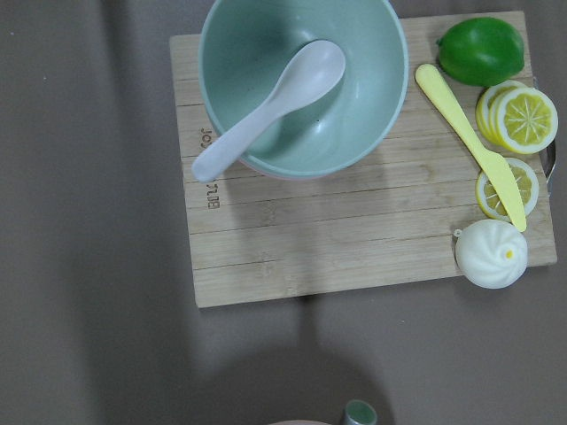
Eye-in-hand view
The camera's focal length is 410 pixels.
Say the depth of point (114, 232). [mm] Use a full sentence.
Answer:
The depth of point (114, 232) is 357 millimeters.
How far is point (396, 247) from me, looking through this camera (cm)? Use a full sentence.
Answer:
The camera is separated from point (396, 247) by 36.7 centimeters.
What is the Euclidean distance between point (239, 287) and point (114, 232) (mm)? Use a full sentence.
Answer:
The distance of point (239, 287) from point (114, 232) is about 119 millimeters.
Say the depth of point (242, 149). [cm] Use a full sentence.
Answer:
Point (242, 149) appears at a camera distance of 25.3 centimeters.
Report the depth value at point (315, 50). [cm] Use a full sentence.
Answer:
Seen from the camera, point (315, 50) lies at a depth of 30.2 centimeters.
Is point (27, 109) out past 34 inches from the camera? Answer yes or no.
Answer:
no
